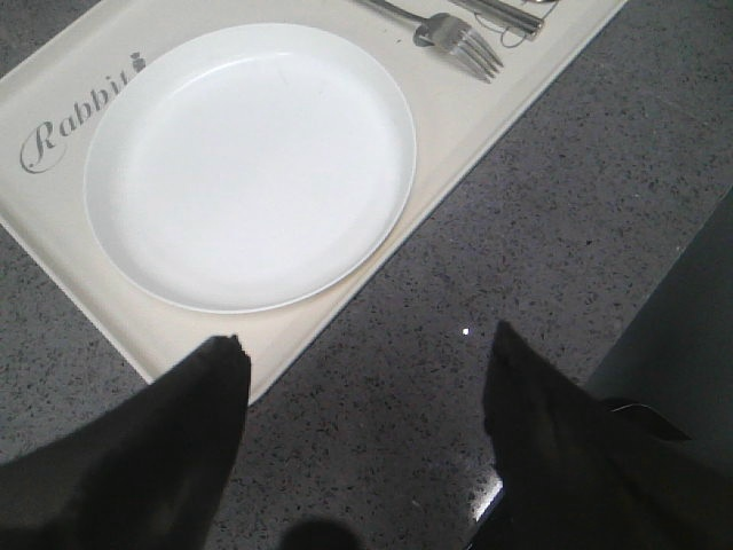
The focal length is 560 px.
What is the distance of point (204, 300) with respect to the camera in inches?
11.38

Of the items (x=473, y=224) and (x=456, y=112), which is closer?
(x=473, y=224)

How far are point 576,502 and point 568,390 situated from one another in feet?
0.056

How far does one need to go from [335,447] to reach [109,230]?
0.165m

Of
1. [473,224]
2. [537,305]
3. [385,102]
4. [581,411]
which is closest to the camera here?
[581,411]

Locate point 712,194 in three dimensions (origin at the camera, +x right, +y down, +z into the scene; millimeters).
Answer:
(182, -29, 299)

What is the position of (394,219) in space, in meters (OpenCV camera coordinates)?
(0.014, -0.016, 0.289)

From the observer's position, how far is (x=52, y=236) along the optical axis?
32.0 cm

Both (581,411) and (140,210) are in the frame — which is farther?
(140,210)

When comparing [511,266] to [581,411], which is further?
[511,266]

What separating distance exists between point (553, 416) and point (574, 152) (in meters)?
0.257

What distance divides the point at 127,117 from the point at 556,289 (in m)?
0.262

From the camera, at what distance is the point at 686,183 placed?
303 mm

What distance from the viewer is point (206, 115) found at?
1.127ft

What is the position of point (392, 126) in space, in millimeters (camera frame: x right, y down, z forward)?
(14, -70, 319)

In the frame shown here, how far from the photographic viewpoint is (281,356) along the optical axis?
11.01 inches

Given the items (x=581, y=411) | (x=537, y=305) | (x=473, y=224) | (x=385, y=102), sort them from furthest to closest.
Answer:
(x=385, y=102) > (x=473, y=224) > (x=537, y=305) > (x=581, y=411)

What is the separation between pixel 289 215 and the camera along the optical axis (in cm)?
31.1

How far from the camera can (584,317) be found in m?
0.278

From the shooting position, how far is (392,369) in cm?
27.6

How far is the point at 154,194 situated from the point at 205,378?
0.253 m

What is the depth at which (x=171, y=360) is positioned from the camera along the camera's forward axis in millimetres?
285

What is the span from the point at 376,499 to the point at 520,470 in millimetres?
173
